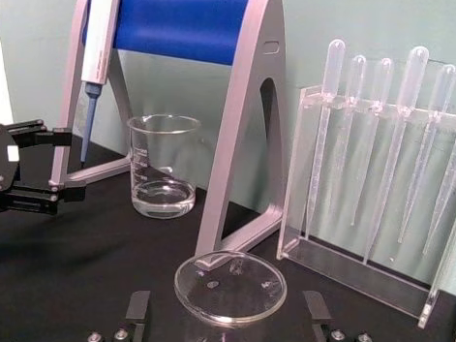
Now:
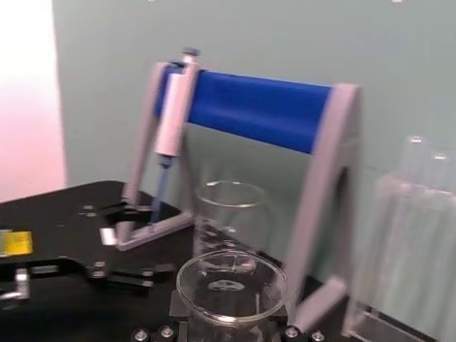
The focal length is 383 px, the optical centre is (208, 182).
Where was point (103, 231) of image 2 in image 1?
[8, 148]
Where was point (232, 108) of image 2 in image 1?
[157, 26]
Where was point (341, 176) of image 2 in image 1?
[268, 93]
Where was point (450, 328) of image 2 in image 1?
[380, 246]
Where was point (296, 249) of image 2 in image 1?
[220, 166]
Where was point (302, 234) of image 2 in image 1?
[225, 150]
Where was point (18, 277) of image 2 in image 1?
out of view
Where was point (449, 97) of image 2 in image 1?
[374, 3]
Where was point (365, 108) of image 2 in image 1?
[295, 24]
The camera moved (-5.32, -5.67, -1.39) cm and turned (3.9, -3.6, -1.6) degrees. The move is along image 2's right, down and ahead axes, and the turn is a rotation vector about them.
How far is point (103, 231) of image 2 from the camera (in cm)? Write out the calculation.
Same point in image 1: (8, 148)
Lens distortion: small
With the camera's turn undone = (8, 148) rotated by (-3.9, 3.6, 1.6) degrees = (39, 170)
Shift in x = 39 − 103 = -64 px
Pixels from centre = 39 − 208 = -169 px
Depth = (focal length × move right − pixels from centre × move ahead) / shift = (383 × (-5.32) − (-169) × (-1.39)) / (-64) = (-2037.56 − 234.91) / (-64) = -2272.47 / (-64) = 35.5 cm
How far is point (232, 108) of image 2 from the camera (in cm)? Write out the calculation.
Same point in image 1: (157, 26)
Lens distortion: small
With the camera's turn undone = (157, 26) rotated by (-3.9, 3.6, 1.6) degrees = (186, 55)
Shift in y = 55 − 108 = -53 px
Pixels from centre = 55 − 182 = -127 px
Depth = (focal length × move down − pixels from centre × move ahead) / shift = (383 × (-5.67) − (-127) × (-1.39)) / (-53) = (-2171.61 − 176.53) / (-53) = -2348.14 / (-53) = 44.3 cm
